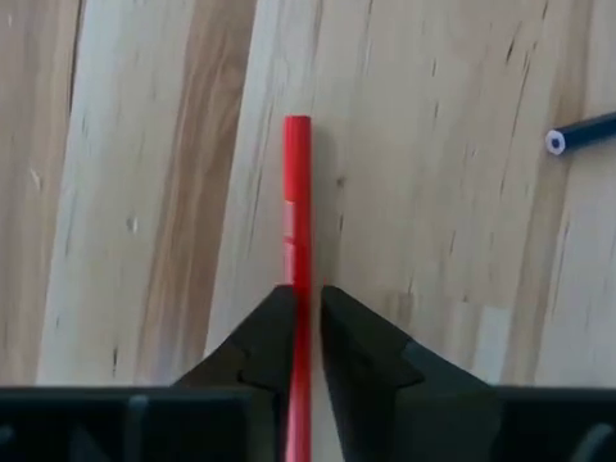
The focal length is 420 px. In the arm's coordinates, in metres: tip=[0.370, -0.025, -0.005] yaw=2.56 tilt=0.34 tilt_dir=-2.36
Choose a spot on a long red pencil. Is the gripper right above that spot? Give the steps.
Long red pencil: pixel (299, 218)
Going straight down, the gripper lands at: (311, 304)
Gap right in the picture ≈ -0.004 m
Gap up in the picture ≈ 0.022 m
Picture right, in the arm's axes = (cos(yaw), sin(yaw)) = (cos(2.56), sin(2.56)) = (-0.836, 0.549)
Picture up, in the arm's axes = (-sin(yaw), cos(yaw)) = (-0.549, -0.836)
Move = gap right · picture right + gap up · picture up = -0.004 · (-0.836, 0.549) + 0.022 · (-0.549, -0.836) = (-0.009, -0.021) m
Target = tip + move = (0.370, -0.025) + (-0.009, -0.021) = (0.361, -0.046) m
Distance to move = √((-0.009)² + (-0.021)²) = 0.023 m
Lined up (within 0.02 m)? 0.023 ≥ 0.02, so no
